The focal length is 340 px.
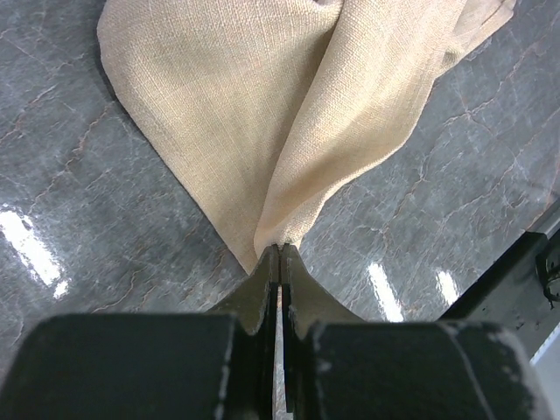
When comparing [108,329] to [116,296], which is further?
[116,296]

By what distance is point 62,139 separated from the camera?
14.2cm

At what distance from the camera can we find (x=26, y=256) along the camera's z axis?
5.55 inches

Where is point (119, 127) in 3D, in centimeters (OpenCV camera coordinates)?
(-7.4, -3.7, 15.2)

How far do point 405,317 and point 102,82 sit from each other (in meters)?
0.24

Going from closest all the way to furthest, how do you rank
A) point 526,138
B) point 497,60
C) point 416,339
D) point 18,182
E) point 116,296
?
point 416,339 < point 18,182 < point 116,296 < point 497,60 < point 526,138

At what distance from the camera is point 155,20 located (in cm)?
13.2

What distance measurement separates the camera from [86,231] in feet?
0.49

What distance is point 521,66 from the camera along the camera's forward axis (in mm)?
294

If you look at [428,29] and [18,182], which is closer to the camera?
[18,182]

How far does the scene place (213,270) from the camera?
0.18 m

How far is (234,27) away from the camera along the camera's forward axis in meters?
0.14

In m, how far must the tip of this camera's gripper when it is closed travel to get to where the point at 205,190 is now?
0.05

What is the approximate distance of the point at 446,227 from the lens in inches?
10.64

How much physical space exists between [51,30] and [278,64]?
93mm

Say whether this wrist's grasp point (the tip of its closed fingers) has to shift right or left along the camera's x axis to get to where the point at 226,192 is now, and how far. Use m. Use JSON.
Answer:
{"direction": "left", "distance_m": 0.029}

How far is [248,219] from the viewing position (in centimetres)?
18.4

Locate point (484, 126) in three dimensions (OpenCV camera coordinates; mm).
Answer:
(163, -69, 278)

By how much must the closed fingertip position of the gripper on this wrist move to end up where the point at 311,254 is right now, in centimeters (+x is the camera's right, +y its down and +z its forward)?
(1.8, 0.8, 6.1)

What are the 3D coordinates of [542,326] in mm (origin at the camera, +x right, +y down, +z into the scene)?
(274, 123, 360)

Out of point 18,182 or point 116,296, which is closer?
point 18,182

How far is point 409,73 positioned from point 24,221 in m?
0.20

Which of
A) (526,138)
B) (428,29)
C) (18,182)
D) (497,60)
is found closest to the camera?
(18,182)

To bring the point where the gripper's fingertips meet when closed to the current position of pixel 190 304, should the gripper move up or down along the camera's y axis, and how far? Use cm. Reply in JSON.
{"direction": "down", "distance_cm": 3.0}

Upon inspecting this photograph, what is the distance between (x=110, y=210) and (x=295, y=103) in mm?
102

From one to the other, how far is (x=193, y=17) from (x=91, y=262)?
0.11 m

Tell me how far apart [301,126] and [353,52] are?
39 millimetres
